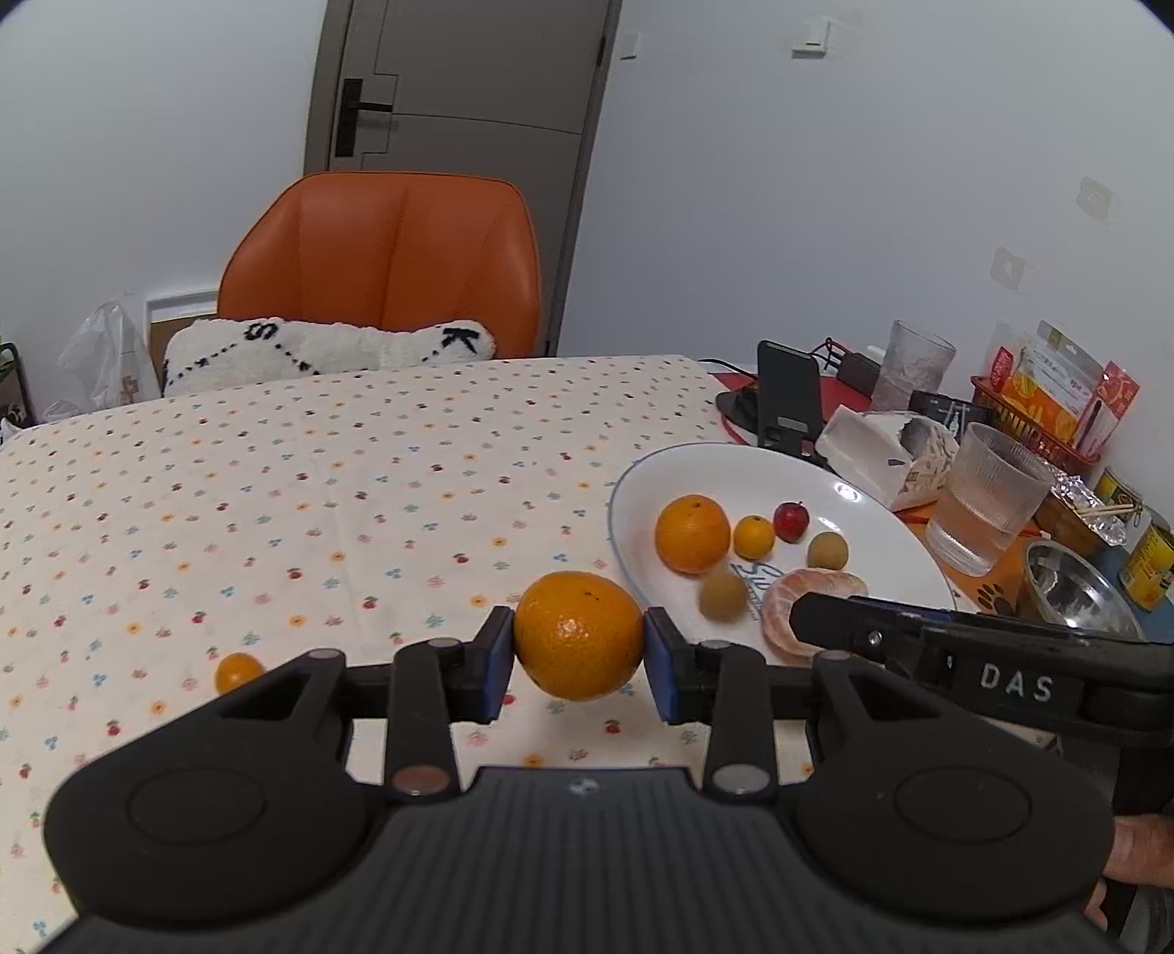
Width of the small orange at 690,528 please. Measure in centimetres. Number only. 4.0
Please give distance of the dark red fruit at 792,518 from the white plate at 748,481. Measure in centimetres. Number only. 3.9
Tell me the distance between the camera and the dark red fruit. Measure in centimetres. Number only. 31.9
